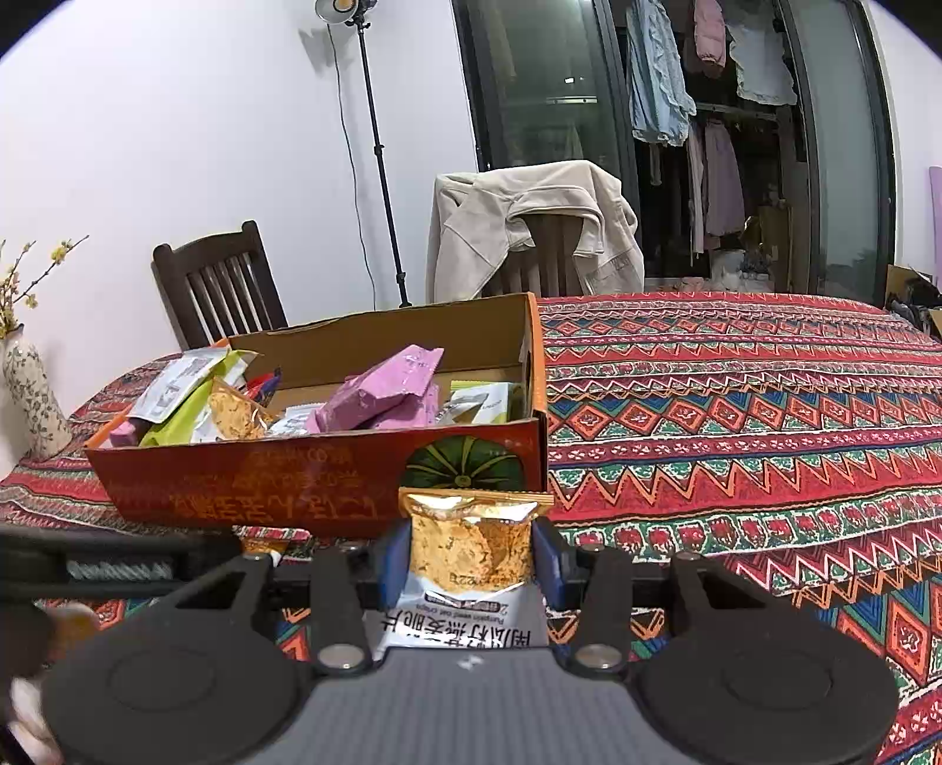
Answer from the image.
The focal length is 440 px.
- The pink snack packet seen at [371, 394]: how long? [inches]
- About 3.5 inches, I think.
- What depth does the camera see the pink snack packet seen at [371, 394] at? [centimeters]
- The camera is 23.3 centimeters from the pink snack packet seen at [371, 394].
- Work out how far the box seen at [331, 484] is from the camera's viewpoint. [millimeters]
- Roughly 211 millimeters from the viewpoint.
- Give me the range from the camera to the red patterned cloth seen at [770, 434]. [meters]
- I'd say 0.260 meters.
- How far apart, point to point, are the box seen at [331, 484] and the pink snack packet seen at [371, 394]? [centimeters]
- About 5.4 centimeters, straight-line.
